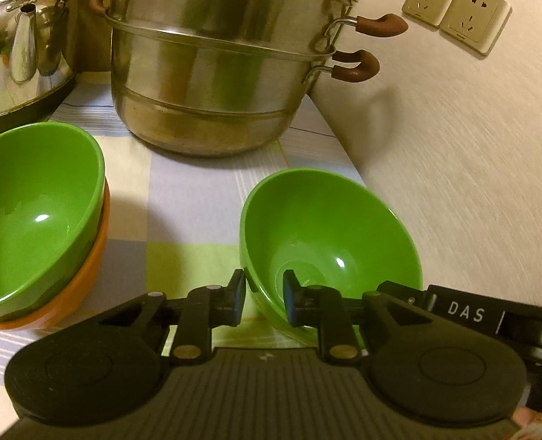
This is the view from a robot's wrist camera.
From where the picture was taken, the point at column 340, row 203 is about 23.0 cm away.
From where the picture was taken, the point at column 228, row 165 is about 31.4 cm away.
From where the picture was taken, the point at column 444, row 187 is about 27.2 cm away.
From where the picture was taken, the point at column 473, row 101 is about 21.9 cm away.
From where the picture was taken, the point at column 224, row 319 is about 10.0 cm away.
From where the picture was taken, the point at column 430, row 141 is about 28.7 cm away.
